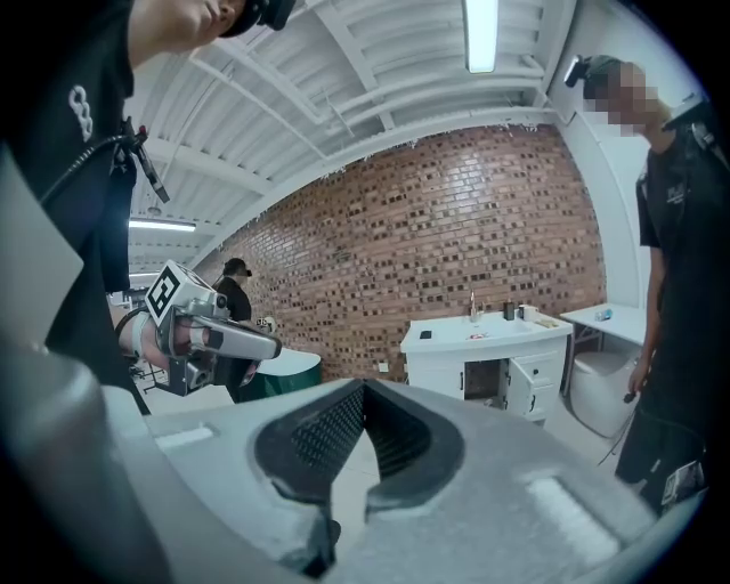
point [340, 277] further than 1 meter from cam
yes
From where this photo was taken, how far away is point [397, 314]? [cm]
about 147 centimeters
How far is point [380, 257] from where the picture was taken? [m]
about 1.49 meters
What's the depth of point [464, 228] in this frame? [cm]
about 121 centimeters
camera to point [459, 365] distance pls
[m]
about 0.88 meters
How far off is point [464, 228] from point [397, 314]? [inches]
about 35 inches
